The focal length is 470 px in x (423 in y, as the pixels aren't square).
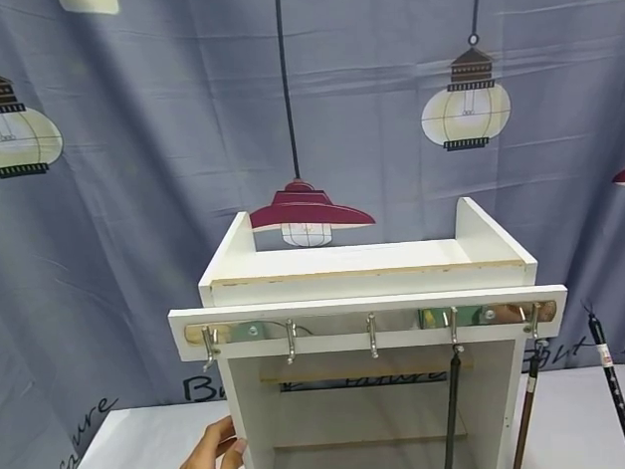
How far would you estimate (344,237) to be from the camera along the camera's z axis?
719mm

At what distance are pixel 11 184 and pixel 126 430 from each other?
1.561ft

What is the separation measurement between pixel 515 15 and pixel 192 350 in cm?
58.5

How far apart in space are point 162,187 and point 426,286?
416 millimetres

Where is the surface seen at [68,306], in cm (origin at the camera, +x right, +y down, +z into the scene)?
(-36.7, 12.2, 73.0)

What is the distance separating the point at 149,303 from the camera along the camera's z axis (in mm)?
763

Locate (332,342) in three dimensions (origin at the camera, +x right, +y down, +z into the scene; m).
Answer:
(0.020, 0.120, 0.459)

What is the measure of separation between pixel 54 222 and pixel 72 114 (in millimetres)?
163

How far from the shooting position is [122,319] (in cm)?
76.4

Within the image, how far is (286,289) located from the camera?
44.8 centimetres

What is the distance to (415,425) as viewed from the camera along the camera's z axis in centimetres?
71.7

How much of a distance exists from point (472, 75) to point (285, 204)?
316mm

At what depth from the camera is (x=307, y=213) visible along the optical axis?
0.704 metres

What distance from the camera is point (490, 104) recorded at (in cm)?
64.2

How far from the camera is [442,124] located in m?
0.646

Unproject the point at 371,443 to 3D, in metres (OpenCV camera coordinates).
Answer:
(0.091, 0.361, 0.695)

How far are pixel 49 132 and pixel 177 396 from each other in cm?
53.4

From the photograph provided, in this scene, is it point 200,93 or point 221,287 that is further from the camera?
point 200,93

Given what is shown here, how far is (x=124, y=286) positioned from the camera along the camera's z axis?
741mm
